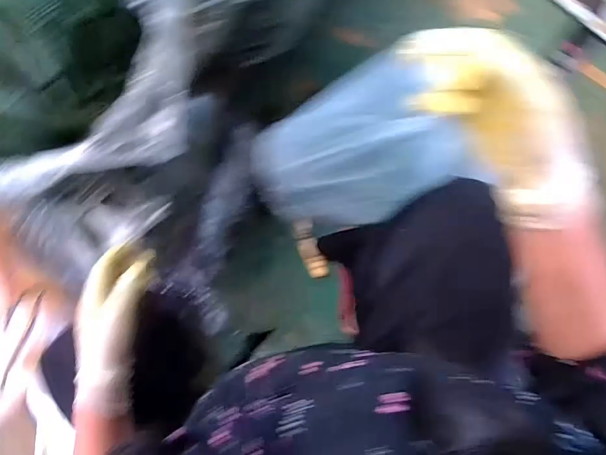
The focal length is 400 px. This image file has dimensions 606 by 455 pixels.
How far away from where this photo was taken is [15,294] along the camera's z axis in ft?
1.837

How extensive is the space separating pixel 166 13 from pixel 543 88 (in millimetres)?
399

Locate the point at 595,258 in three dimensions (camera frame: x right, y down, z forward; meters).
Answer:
(0.202, 0.019, 0.221)

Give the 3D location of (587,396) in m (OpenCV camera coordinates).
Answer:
(0.196, 0.116, 0.205)

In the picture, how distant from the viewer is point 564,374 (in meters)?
0.249

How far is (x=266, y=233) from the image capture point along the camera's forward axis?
85.5 centimetres

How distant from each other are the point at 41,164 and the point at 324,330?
2.025ft

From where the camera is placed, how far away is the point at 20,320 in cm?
56.8

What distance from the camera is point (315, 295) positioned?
0.831 meters

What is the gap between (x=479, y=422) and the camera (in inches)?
6.23

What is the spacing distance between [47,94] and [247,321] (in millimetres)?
617

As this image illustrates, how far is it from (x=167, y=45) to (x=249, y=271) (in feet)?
1.775

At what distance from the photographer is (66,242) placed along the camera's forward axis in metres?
0.591

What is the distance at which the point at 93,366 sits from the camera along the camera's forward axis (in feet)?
1.058

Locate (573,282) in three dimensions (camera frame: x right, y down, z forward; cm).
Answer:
(19.4, 3.8, 23.7)

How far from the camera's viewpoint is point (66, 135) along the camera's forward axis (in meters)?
0.393
